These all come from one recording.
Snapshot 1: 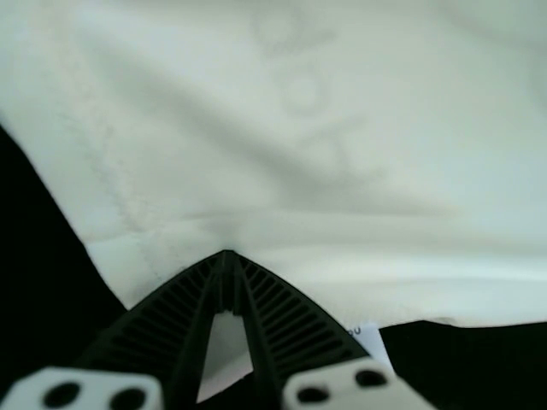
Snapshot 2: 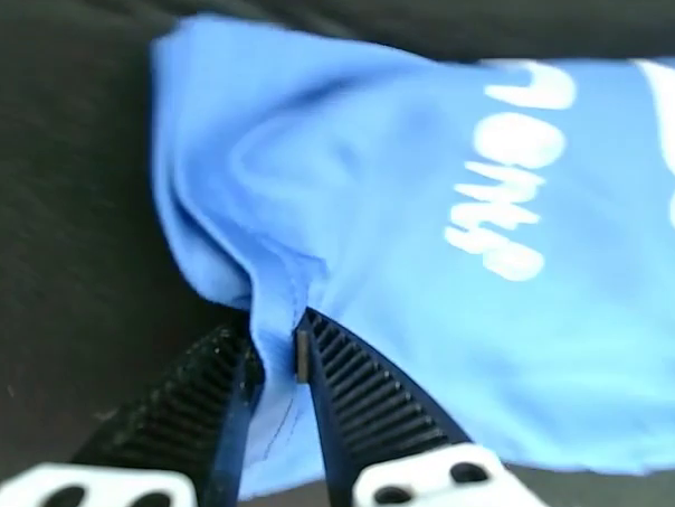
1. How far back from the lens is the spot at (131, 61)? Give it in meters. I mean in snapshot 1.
0.133
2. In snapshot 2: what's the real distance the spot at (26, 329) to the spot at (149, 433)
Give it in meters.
0.099
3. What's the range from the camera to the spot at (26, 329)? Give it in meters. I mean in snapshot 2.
0.159
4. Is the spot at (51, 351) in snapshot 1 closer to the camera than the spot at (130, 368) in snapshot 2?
Yes
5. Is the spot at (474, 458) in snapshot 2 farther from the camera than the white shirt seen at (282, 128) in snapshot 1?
No
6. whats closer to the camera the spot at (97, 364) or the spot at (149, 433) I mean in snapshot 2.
spot at (149, 433)
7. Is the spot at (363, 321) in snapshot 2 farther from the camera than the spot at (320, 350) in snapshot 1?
Yes
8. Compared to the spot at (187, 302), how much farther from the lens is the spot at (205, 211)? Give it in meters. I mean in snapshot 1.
0.035
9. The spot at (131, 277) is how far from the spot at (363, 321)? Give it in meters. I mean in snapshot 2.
0.072
